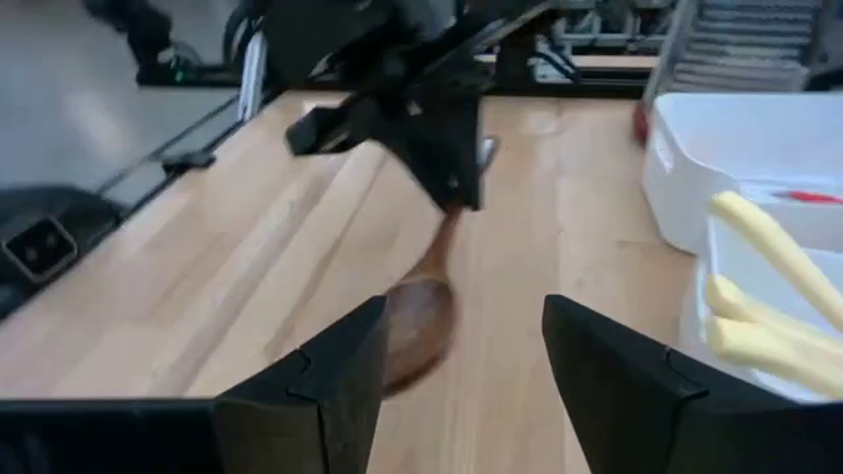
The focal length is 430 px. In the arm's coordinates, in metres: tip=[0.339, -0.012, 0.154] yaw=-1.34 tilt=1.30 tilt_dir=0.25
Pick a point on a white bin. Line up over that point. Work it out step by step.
White bin: pixel (754, 144)
Going straight down, the gripper lands: below the picture
Error right in the picture ≈ 0.290 m
Error up in the picture ≈ 0.293 m
Picture right, in the arm's axes = (cos(yaw), sin(yaw)) = (cos(-1.34), sin(-1.34)) = (0.229, -0.973)
Picture up, in the arm's axes = (-sin(yaw), cos(yaw)) = (0.973, 0.229)
Move = error right × picture right + error up × picture up = 0.290 × (0.229, -0.973) + 0.293 × (0.973, 0.229) = (0.351, -0.215) m
Target = tip + move = (0.339, -0.012) + (0.351, -0.215) = (0.690, -0.227) m
Distance to move = √(0.351² + (-0.215)²) = 0.412 m
Lined up before the move (within 0.02 m)? 0.412 ≥ 0.02, so no
